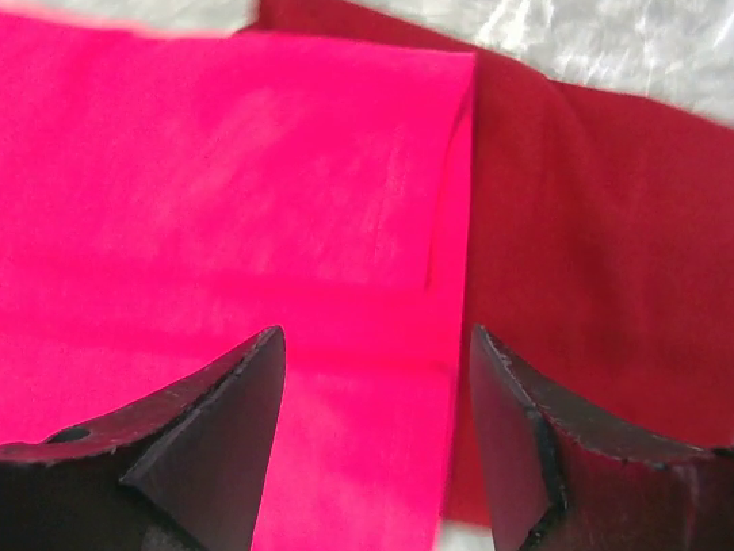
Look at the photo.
3D dist the pink-red t-shirt at (194, 196) to the darker red t-shirt at (627, 251) (centimeters): 19.2
true distance the spot at (431, 48) to the spot at (320, 138) (centimeters): 6.2
the darker red t-shirt at (627, 251) z distance from camera (centimeters): 23.4
